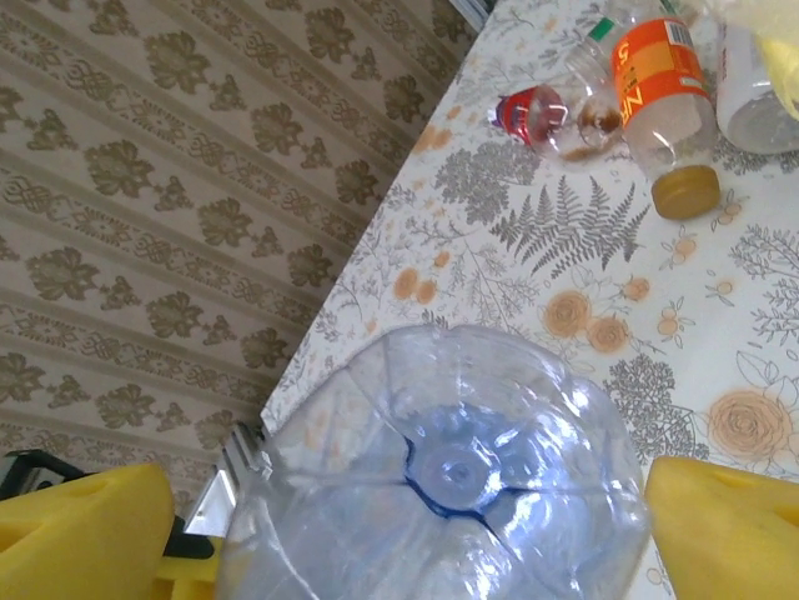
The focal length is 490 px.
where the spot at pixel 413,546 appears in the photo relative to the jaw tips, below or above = below
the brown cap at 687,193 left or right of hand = right
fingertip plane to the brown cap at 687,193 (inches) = 9.9
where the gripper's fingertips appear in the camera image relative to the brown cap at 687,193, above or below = below
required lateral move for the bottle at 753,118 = right
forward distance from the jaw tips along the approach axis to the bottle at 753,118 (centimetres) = 24.3
